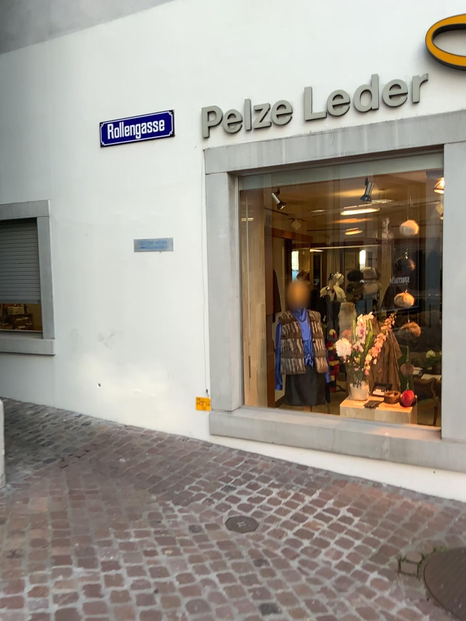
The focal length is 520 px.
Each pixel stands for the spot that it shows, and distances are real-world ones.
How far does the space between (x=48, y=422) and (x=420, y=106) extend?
151 inches

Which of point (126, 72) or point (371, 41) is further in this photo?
point (126, 72)

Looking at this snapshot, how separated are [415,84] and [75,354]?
3.54 metres

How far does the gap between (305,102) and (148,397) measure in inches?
106

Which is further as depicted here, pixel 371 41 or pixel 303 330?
pixel 303 330

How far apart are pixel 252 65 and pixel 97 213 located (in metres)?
1.81

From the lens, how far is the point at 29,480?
3332 millimetres

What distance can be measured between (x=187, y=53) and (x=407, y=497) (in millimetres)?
3643

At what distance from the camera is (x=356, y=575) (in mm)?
2553

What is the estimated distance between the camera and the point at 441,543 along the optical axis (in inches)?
113

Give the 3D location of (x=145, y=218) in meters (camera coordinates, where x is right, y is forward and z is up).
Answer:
(-0.74, 4.35, 0.76)

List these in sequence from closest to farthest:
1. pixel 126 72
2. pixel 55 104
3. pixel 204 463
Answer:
1. pixel 204 463
2. pixel 126 72
3. pixel 55 104

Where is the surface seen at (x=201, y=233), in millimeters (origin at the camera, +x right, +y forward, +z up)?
(-259, 4105, 603)

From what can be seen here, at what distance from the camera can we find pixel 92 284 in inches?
183

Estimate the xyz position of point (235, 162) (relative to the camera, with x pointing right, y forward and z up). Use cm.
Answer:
(1, 395, 112)

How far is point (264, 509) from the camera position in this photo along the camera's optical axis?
318 centimetres

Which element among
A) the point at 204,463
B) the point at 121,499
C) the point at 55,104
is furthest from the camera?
the point at 55,104

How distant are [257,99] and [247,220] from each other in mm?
997

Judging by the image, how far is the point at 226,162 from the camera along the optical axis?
13.1 feet

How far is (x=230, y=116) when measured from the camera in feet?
12.8

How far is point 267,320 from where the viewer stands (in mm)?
4750

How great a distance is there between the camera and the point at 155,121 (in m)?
4.22

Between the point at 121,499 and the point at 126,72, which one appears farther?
the point at 126,72
